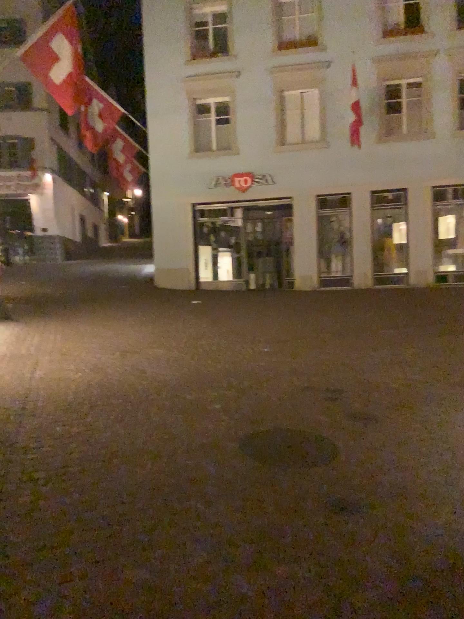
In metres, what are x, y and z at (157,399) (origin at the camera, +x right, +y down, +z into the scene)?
(-0.69, 0.90, 4.80)

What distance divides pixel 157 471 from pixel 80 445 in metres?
0.75

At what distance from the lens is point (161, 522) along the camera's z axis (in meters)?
2.74

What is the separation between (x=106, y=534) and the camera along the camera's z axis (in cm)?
263

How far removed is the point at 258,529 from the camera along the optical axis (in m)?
2.67

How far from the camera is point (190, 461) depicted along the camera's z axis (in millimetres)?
3482

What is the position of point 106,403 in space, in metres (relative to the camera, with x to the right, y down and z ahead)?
(-1.13, 0.91, 4.65)

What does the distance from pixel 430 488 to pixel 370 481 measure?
0.35 m

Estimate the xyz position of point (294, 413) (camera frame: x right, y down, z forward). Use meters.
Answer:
(0.55, 0.95, 4.39)

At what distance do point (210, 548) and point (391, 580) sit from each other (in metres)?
0.84

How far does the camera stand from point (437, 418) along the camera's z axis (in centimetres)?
422

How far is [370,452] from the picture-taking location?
362 cm

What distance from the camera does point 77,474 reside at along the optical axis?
130 inches

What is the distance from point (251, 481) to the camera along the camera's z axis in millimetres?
3211

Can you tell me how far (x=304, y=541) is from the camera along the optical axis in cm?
256
